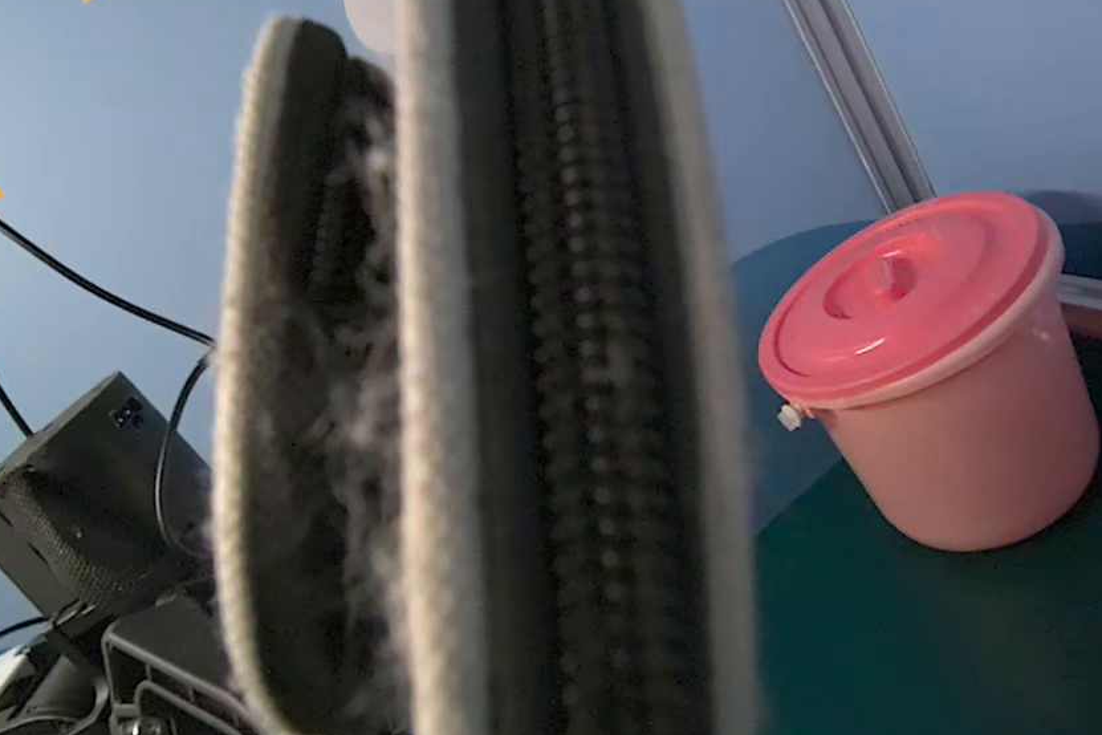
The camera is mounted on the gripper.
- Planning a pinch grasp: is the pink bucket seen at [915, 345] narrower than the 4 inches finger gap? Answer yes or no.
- no
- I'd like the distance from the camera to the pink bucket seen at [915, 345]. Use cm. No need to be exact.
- 58 centimetres
